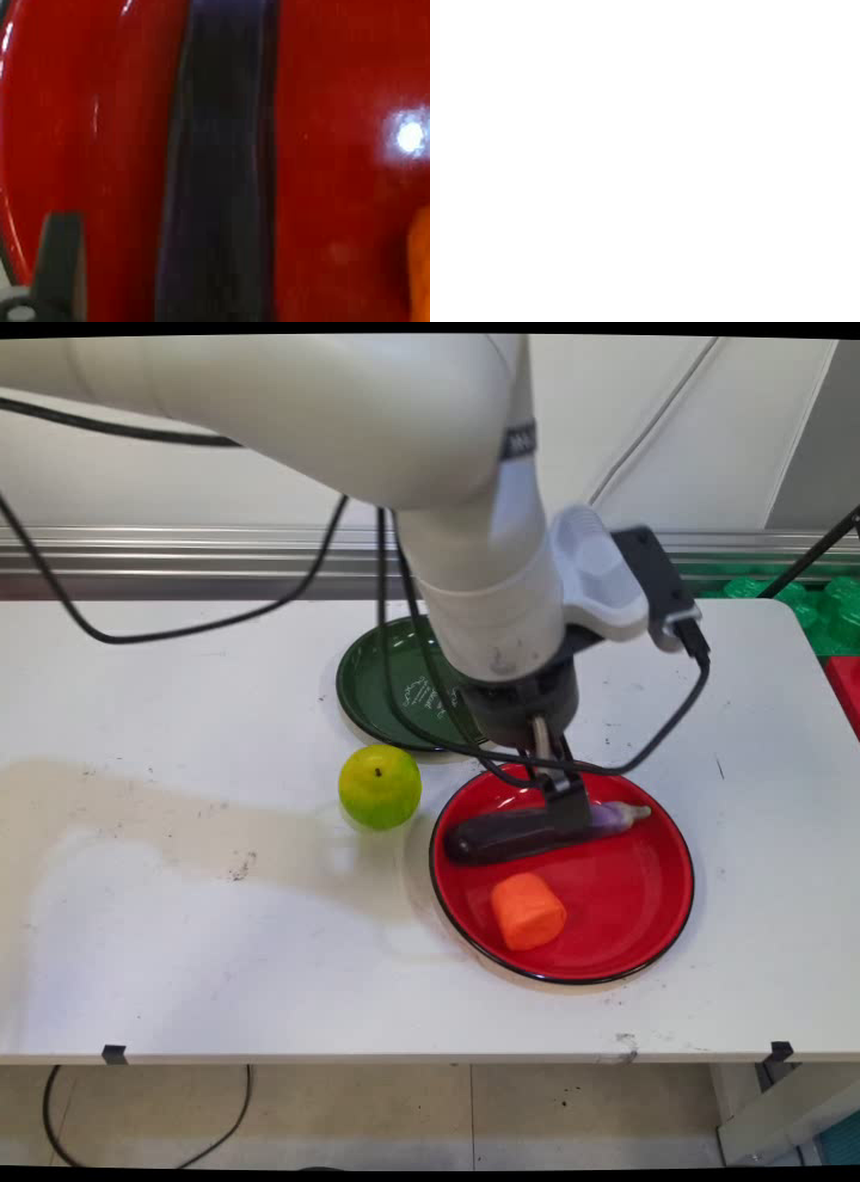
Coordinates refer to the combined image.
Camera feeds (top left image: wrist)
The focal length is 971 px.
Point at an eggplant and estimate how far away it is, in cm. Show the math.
Position in the image: (221, 164)
Opposite edges: (175, 90), (273, 94)
Apparent size = sqrt((273 - 175)**2 + (94 - 90)**2) = 98 px
Actual size ~ 3.2 cm
Depth = focal length * actual size / apparent size = 971 * 3.2 / 98 = 31.7 cm
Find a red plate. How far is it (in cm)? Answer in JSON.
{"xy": [84, 100], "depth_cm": 35.0}
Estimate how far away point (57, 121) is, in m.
0.346
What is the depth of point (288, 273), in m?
0.336
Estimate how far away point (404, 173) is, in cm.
33.2
